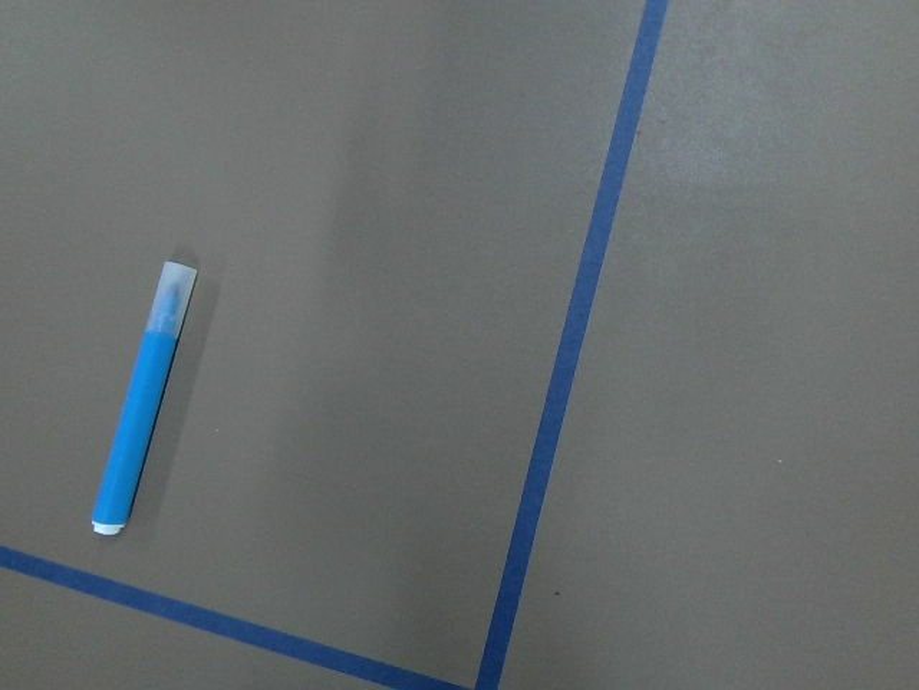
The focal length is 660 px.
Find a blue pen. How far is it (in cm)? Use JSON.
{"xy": [177, 279], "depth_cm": 31.9}
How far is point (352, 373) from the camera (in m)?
0.316
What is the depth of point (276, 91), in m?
0.330
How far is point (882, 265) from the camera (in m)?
0.294
